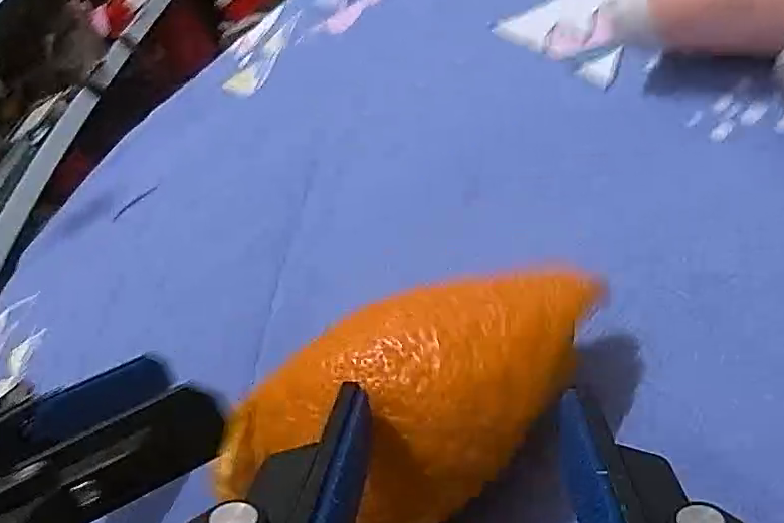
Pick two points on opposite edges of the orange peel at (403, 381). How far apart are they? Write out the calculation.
Physical size ~ 5.1 cm
Endpoints: (347, 316), (490, 482)
Size in pixels = sqrt((490 - 347)**2 + (482 - 316)**2) = 219 px
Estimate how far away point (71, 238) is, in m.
0.52
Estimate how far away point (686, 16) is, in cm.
18.8
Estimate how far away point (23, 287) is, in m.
0.53
